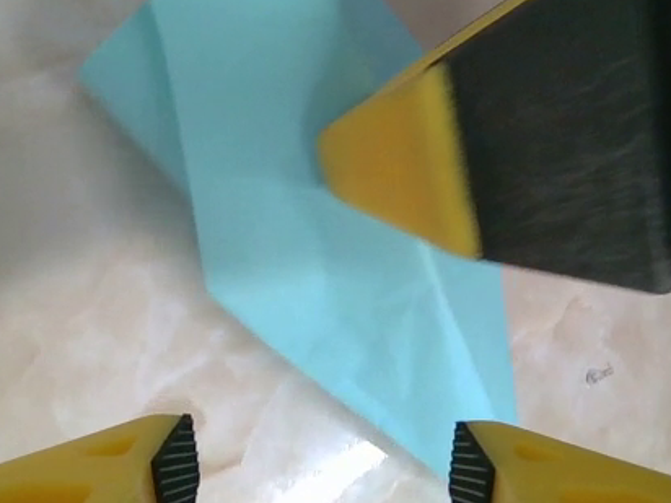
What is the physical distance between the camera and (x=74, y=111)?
156 millimetres

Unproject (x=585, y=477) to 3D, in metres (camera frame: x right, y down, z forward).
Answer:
(0.028, 0.025, 0.074)

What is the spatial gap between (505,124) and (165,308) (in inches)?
4.00

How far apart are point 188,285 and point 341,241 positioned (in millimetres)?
47

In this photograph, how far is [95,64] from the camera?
0.156m

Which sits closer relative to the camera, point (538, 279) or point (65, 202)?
point (65, 202)

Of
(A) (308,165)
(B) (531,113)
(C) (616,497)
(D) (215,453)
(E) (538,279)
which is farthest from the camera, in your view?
(E) (538,279)

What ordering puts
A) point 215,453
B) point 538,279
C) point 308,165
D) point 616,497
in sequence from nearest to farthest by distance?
point 616,497, point 308,165, point 215,453, point 538,279

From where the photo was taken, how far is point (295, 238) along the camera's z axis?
14.8 centimetres

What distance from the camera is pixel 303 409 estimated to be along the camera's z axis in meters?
0.185

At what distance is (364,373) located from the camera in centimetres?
16.3

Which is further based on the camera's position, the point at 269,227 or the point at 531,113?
the point at 269,227

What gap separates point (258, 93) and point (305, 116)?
11mm

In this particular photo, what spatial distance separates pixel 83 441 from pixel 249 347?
0.097 meters

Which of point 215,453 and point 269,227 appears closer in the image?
point 269,227

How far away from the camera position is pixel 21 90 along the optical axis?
5.93 inches

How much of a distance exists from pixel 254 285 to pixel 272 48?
5.5 centimetres

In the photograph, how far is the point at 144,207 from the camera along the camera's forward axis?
0.540 ft

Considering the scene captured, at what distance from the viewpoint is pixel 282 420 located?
0.182m

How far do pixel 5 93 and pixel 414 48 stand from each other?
119 mm

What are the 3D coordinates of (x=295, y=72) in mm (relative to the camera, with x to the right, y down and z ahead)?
(-8, -38, 134)

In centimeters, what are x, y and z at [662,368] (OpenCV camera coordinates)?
(12.9, 4.6, 25.7)

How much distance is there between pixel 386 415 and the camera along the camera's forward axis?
0.171 m
